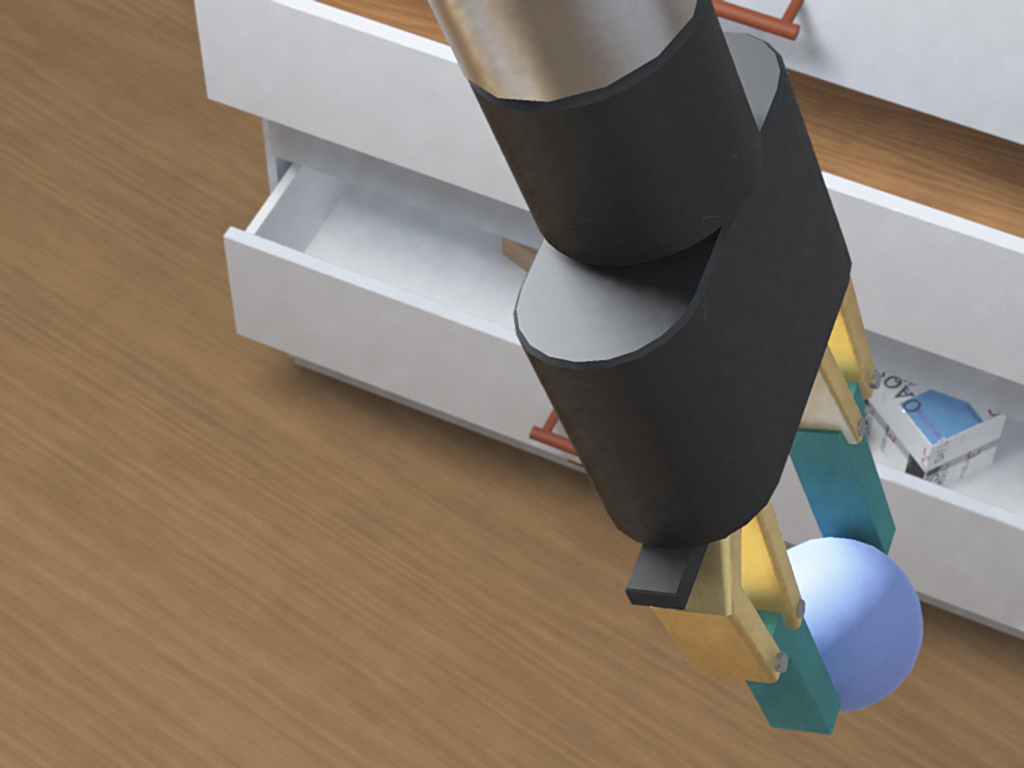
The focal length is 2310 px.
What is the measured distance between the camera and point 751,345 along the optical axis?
1.569ft

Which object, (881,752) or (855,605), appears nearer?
(855,605)

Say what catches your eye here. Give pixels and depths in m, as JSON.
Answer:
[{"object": "ball", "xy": [858, 617], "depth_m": 0.568}]

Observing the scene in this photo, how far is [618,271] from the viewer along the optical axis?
46.6cm

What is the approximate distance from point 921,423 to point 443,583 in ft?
1.45

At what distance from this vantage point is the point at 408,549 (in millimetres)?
2010

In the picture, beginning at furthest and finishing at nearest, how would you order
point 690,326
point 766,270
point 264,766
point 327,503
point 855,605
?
point 327,503
point 264,766
point 855,605
point 766,270
point 690,326

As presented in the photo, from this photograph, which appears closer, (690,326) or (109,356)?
(690,326)

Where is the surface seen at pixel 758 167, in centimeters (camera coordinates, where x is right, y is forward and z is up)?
(5.0, 46.6, 4.4)

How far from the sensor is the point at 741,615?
1.667 feet

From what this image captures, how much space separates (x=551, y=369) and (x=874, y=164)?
1281mm

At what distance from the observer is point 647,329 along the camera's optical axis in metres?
0.45

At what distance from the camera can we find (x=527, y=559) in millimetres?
2005

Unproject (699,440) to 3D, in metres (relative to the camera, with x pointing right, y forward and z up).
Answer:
(0.038, 0.470, -0.011)

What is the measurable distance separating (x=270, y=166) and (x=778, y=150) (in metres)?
1.47

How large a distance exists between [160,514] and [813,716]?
4.974ft

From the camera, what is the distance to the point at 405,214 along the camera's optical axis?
2.04m

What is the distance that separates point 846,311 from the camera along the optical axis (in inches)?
21.93
